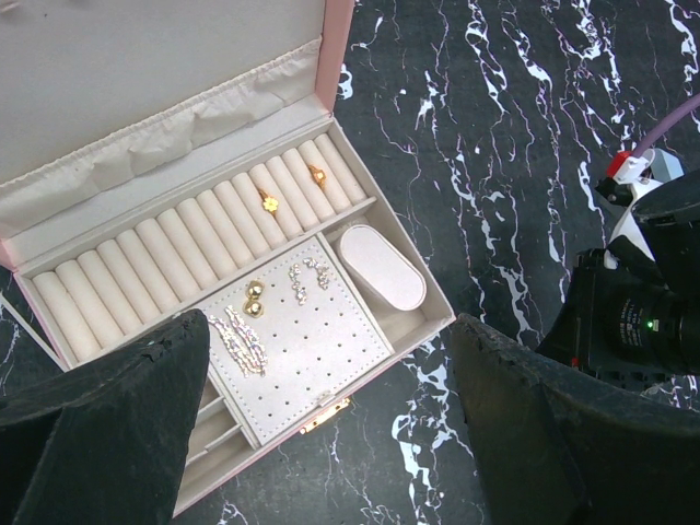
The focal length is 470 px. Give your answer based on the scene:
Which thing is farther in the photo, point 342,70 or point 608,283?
point 342,70

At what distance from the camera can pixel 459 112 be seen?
0.464 metres

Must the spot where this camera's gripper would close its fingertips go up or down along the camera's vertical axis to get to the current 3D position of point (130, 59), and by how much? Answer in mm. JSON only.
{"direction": "up", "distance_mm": 115}

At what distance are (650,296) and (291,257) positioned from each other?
0.229 meters

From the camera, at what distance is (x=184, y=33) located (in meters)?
0.224

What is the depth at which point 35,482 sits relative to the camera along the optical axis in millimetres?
62

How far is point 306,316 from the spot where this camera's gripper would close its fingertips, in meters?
0.164

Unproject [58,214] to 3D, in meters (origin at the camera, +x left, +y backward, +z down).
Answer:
(0.175, -0.277, -0.029)

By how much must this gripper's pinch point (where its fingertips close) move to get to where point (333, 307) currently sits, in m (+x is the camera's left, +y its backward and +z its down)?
(0.005, -0.167, 0.011)

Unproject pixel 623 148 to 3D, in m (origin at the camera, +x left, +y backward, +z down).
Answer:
(-0.294, -0.514, -0.123)

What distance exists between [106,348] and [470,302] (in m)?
0.299

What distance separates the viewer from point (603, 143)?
50.6 cm

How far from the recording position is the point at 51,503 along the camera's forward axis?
0.066m

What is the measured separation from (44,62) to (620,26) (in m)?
0.589

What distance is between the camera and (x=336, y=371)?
30.7cm

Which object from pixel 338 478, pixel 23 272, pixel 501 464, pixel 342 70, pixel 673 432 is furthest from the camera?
pixel 342 70

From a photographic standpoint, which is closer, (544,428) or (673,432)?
(673,432)

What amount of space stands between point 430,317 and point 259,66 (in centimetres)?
20.0

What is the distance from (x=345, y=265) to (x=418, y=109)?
20.8cm

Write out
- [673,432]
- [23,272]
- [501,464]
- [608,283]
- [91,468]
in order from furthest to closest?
[608,283]
[23,272]
[501,464]
[91,468]
[673,432]

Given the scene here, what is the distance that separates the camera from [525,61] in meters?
0.498

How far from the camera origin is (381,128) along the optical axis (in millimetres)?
438

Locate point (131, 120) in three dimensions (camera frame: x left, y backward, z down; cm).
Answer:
(11.9, -25.3, -7.7)

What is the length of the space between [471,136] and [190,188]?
0.931ft

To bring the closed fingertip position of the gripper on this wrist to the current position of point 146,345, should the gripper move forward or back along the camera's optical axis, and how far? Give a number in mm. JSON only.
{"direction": "back", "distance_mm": 40}

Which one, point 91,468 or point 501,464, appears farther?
point 501,464

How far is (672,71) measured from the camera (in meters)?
0.554
